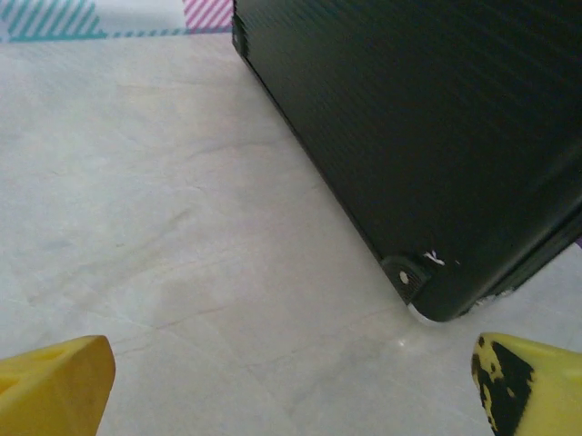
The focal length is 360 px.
quick check: point [100, 164] or point [500, 91] closer to cam? -> point [500, 91]
I want to know how far point [339, 87] is from the camera. Answer in millimeters. Number only. -> 184
Out of point [492, 65] and point [43, 395], which is closer in? -> point [43, 395]
Distance of point [222, 129] from the lens? Answer in millimeters. Number only. -> 277
Distance of point [495, 340] from the lens? Answer in millimeters. Number only. -> 85
distance from point [495, 340] to point [339, 87]? Answer in millimeters. Number only. -> 140
